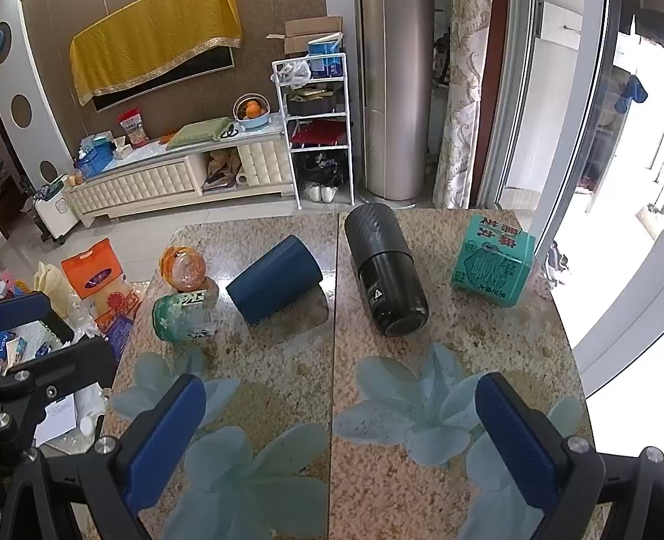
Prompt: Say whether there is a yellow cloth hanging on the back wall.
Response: Yes, there is.

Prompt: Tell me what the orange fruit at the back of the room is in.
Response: The orange fruit is in a bowl on the long, low cabinet.

Prompt: Is the camera more than 50cm away from point [567, 143]? Write 1 for yes and 0 for no.
Response: 1

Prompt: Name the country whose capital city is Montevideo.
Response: Montevideo is the capital of Uruguay.

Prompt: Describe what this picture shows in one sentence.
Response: A robot gripper with blue-padded fingers reaches over a speckled, flower-patterned tabletop holding a few containers and a green box, with a cluttered living space behind it.

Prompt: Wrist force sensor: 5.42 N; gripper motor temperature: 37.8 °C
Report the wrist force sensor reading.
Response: 5.42 N

Prompt: Which is nearest the camera out of point [266, 72] and the cup at [274, 279]?
Response: cup at [274, 279]

Prompt: I need to know if the flask at [387, 275] is closer than 80cm to the camera. Write 1 for yes and 0 for no.
Response: 1

